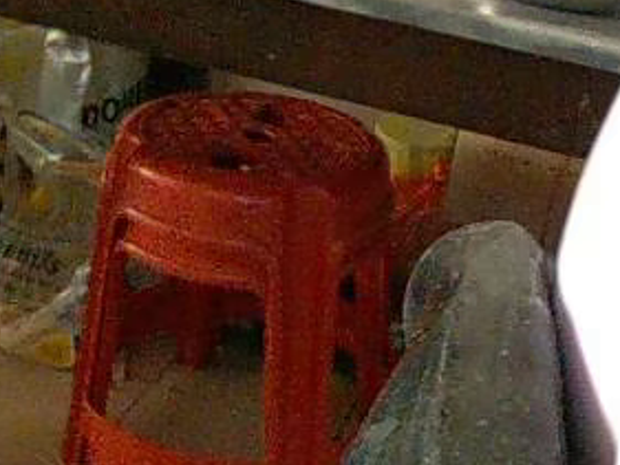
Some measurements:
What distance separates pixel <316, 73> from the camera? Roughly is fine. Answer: 68 centimeters.
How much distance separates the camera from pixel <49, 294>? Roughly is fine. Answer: The depth is 131 centimeters.
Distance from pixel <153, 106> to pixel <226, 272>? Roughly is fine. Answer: About 23 centimeters.
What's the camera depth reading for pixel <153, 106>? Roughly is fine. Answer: Somewhere near 103 centimeters.
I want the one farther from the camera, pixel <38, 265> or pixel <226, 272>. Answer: Pixel <38, 265> lies farther out.
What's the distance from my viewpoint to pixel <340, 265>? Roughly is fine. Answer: Roughly 93 centimeters from the viewpoint.
